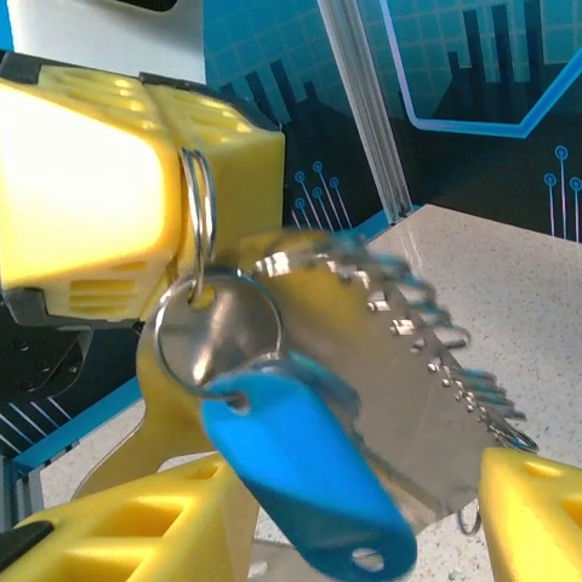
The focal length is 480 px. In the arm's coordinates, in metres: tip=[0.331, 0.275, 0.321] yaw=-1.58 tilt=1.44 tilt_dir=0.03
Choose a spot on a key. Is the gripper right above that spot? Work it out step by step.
Key: pixel (304, 466)
Going straight down, the gripper lands at: (367, 472)
Gap right in the image ≈ -0.006 m
Gap up in the image ≈ -0.008 m
Image right, in the arm's axes = (cos(yaw), sin(yaw)) = (cos(-1.58), sin(-1.58)) = (-0.009, -1.000)
Image up, in the arm's axes = (-sin(yaw), cos(yaw)) = (1.000, -0.009)
Move = gap right × image right + gap up × image up = -0.006 × (-0.009, -1.000) + (-0.008) × (1.000, -0.009) = (-0.008, 0.006) m
New position = tip + move = (0.331, 0.275) + (-0.008, 0.006) = (0.323, 0.281) m
Distance to move = √((-0.008)² + 0.006²) = 0.010 m
Lined up (within 0.02 m)? 0.010 < 0.02, so yes
